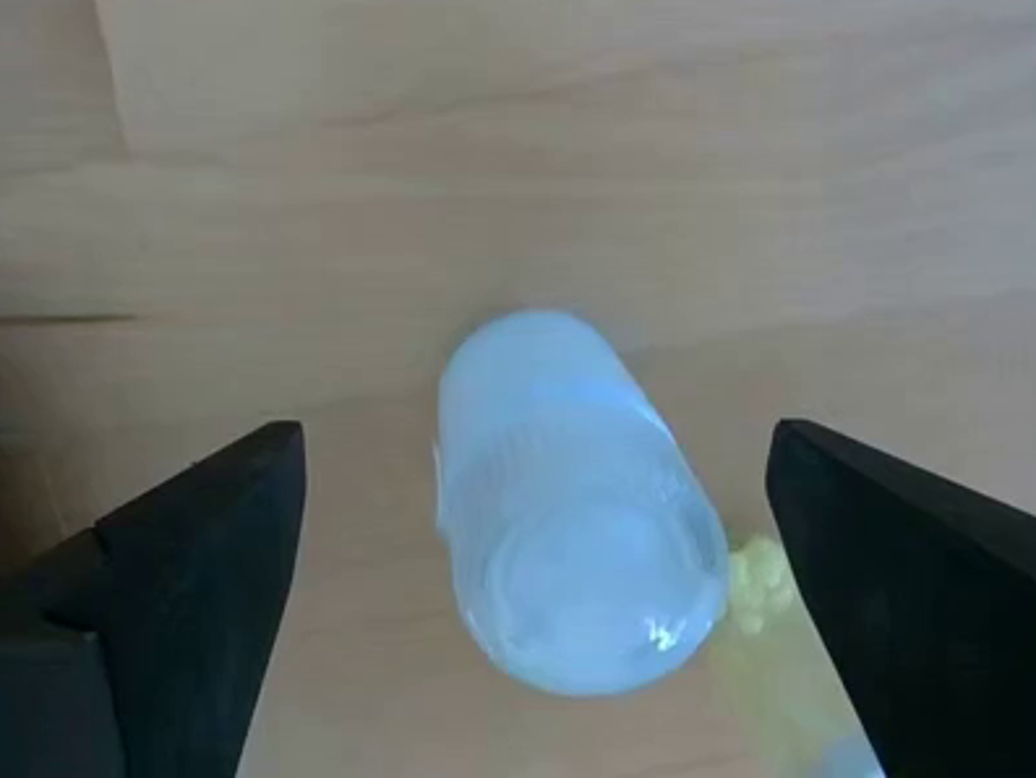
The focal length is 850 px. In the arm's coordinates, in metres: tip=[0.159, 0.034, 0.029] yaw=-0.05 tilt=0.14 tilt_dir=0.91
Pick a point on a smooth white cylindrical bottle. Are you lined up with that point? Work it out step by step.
Smooth white cylindrical bottle: at (564, 497)
Where the gripper would land: (531, 462)
Gap right in the picture ≈ 0.002 m
Gap up in the picture ≈ 0.002 m
Picture right, in the arm's axes = (cos(yaw), sin(yaw)) = (cos(-0.05), sin(-0.05)) = (0.999, -0.050)
Picture up, in the arm's axes = (-sin(yaw), cos(yaw)) = (0.050, 0.999)
Move = gap right × picture right + gap up × picture up = 0.002 × (0.999, -0.050) + 0.002 × (0.050, 0.999) = (0.002, 0.002) m
Target = tip + move = (0.159, 0.034) + (0.002, 0.002) = (0.161, 0.036) m
Distance to move = √(0.002² + 0.002²) = 0.003 m
Lined up (within 0.02 m)? 0.003 < 0.02, so yes
